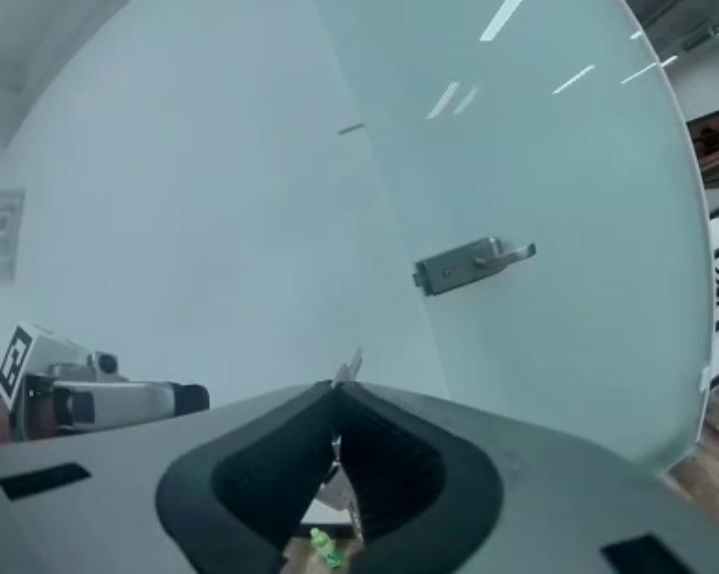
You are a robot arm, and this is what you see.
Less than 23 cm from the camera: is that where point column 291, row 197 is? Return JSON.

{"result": false}

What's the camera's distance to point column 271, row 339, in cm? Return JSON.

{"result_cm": 65.5}

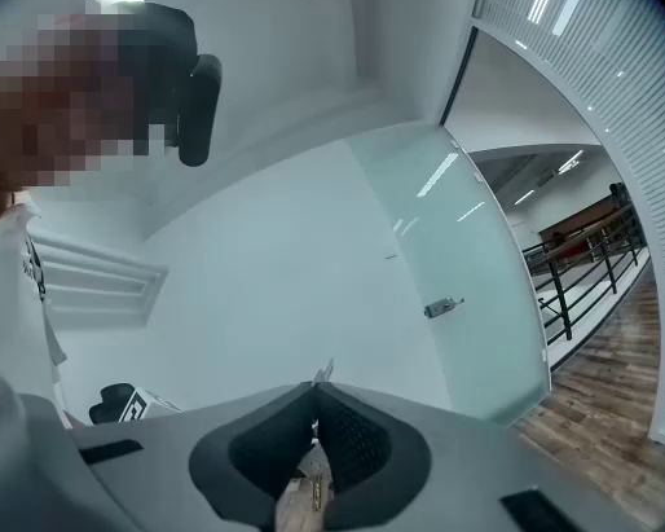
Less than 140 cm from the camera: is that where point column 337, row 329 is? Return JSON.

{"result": true}

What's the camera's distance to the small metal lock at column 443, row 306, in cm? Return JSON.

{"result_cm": 99.4}

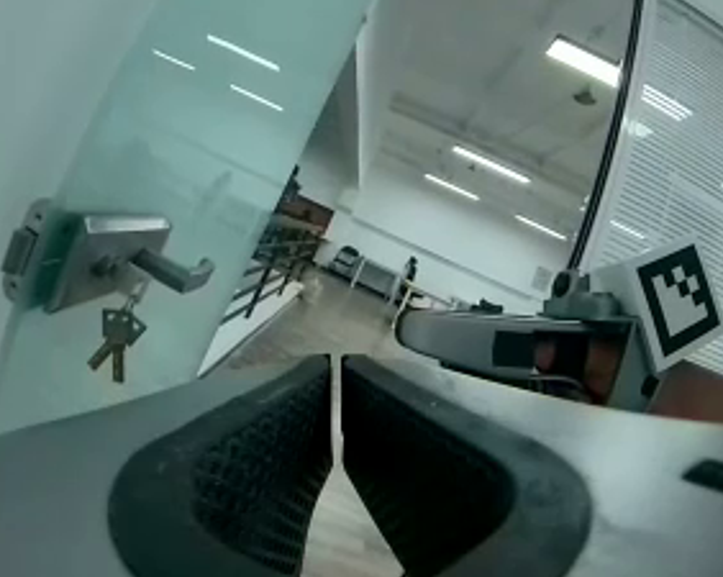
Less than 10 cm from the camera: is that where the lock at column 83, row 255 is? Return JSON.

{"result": false}

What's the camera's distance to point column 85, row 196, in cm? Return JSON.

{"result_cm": 21.4}

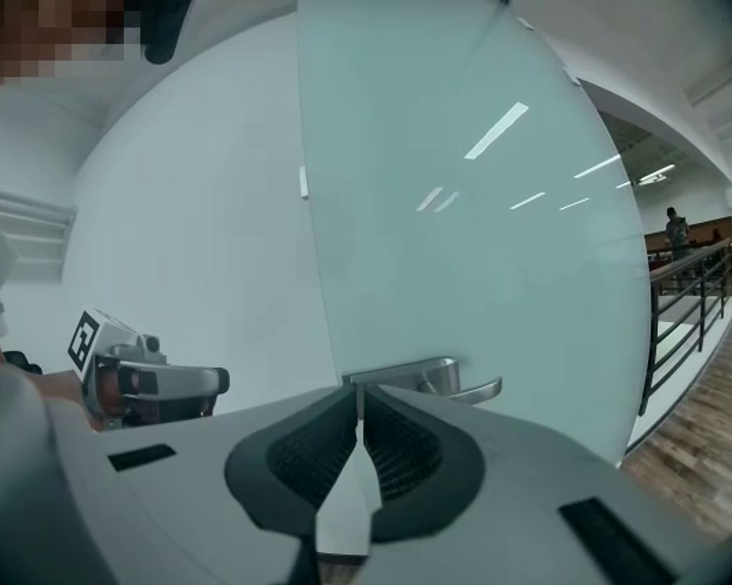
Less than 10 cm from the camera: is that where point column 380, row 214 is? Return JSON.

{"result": false}

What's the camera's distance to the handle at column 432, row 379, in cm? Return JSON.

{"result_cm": 29.0}

